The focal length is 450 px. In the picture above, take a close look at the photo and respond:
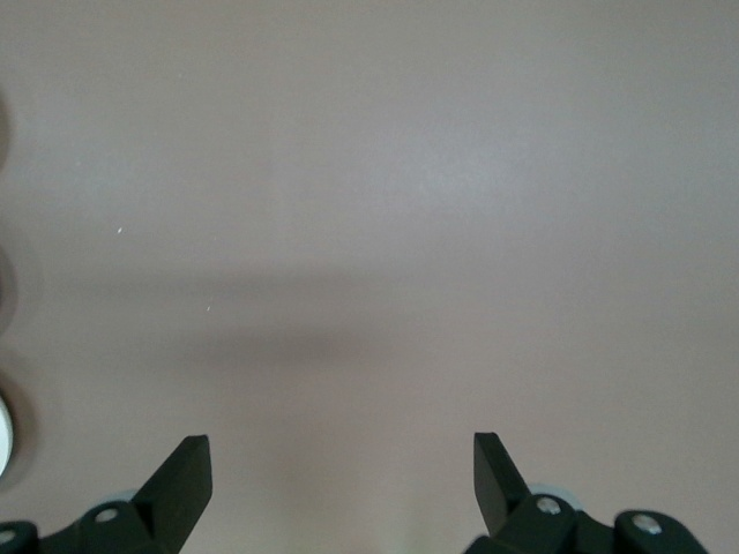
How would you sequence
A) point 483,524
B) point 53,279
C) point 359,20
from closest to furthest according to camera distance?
point 359,20 → point 53,279 → point 483,524

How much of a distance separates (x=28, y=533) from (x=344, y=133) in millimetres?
537

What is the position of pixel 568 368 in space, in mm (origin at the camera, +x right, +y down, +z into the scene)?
(272, 125, 616)

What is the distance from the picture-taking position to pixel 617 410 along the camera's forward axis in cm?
62.3

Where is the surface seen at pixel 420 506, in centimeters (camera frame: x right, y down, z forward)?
(7.1, 33.5, 65.5)

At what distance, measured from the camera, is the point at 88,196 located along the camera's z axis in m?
0.596

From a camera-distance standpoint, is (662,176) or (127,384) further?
(127,384)

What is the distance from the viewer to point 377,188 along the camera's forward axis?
1.916 ft

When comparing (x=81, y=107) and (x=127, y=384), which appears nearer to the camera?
(x=81, y=107)

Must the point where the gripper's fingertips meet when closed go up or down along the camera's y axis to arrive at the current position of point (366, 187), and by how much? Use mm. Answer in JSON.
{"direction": "up", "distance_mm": 179}

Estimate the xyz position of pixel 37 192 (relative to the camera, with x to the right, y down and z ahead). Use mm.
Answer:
(-451, -117, 596)

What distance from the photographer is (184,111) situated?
57.5 centimetres

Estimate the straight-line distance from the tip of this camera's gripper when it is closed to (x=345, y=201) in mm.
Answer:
454

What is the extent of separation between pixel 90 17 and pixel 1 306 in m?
0.409

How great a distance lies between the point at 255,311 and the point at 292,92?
291 millimetres

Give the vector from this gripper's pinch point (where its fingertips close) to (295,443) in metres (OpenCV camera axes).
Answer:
(-0.101, 0.179, 0.480)

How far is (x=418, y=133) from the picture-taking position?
0.572m

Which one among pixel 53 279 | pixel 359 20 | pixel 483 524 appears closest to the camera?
pixel 359 20

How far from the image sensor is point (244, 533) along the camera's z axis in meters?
0.670

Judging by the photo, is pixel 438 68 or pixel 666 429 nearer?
pixel 438 68

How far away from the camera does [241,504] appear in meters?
0.662

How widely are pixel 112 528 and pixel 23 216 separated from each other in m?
0.668

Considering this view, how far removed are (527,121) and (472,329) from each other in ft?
0.917

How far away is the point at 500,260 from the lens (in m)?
0.595

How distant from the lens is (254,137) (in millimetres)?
578

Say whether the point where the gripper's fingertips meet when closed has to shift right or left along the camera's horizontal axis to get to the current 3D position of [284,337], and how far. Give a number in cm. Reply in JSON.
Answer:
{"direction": "left", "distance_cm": 11.1}

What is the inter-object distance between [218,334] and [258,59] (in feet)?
1.203
